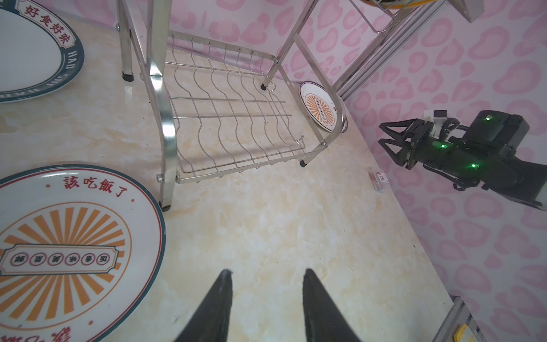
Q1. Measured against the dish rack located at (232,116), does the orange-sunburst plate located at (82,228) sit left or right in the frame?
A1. left

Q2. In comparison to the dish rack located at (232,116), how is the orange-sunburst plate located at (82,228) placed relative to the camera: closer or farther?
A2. closer

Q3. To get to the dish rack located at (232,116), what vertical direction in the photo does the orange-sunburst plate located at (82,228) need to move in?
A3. up

